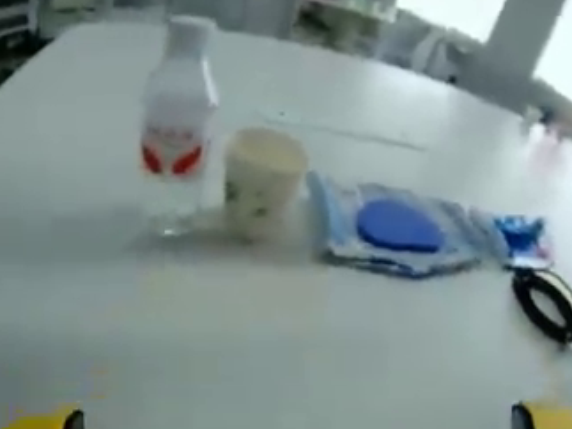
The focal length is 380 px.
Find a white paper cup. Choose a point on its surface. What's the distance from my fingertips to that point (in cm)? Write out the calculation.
Where the fingertips would meet: pixel (278, 398), depth: about 12.4 cm
White paper cup: pixel (268, 162), depth: about 30.0 cm
Forward = object depth - fingertip depth = 30.0 - 12.4 = 17.6 cm
Right of the fingertips: about -1.2 cm
Down from the fingertips: about -12.4 cm
Total distance = sqrt(forward^2 + right^2 + down^2) = sqrt(17.6^2 + (-1.2)^2 + (-12.4)^2) = 21.6 cm
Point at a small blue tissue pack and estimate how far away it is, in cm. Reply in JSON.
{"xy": [381, 229], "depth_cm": 37.8}
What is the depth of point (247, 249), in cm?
32.6
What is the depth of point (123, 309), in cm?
25.1
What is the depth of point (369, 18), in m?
2.784
